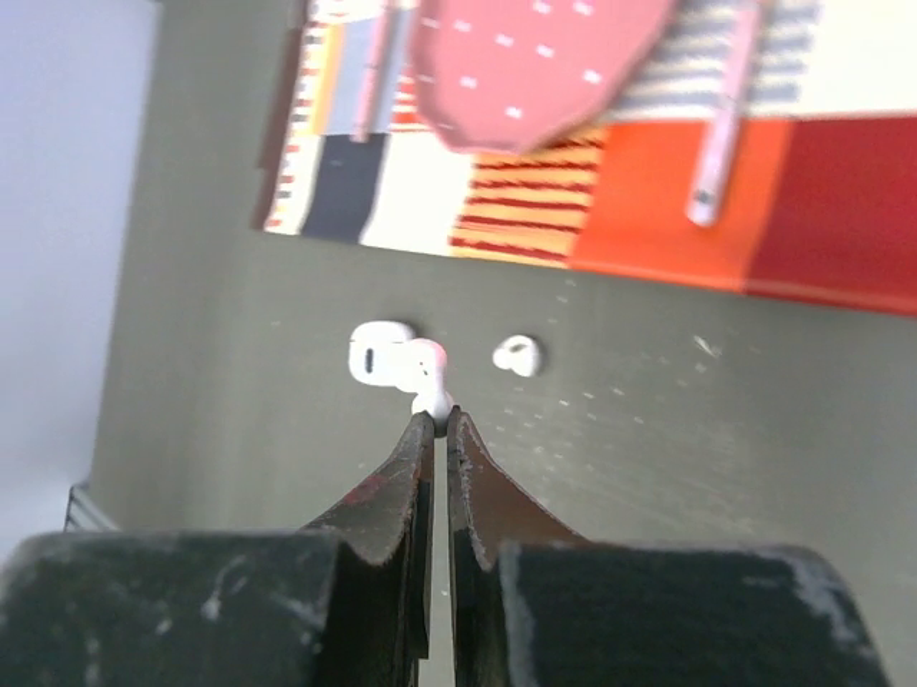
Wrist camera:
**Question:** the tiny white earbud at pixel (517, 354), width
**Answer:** Approx. 0.028 meters

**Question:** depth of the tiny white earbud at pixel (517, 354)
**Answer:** Approx. 0.327 meters

